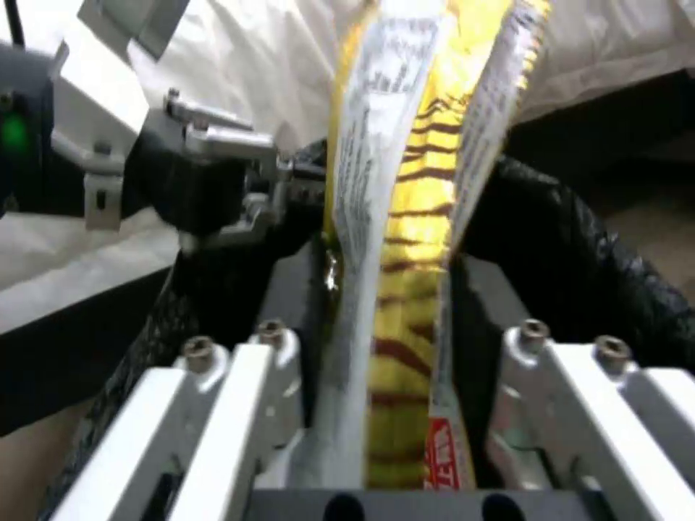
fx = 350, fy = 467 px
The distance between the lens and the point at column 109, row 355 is 16 inches.
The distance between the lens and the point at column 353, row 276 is 4 inches.
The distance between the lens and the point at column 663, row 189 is 48 inches.
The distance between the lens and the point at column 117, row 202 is 5 inches.
